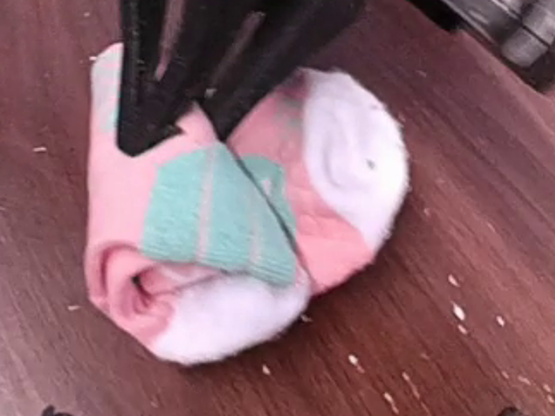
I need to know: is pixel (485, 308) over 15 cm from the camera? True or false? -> True.
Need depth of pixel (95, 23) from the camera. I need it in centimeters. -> 24.3 cm.
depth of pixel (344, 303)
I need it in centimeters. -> 19.2 cm.
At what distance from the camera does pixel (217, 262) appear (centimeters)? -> 14.4 cm.
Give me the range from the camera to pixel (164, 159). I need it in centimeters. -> 15.8 cm.
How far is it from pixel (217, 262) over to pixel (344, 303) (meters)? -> 0.063 m.
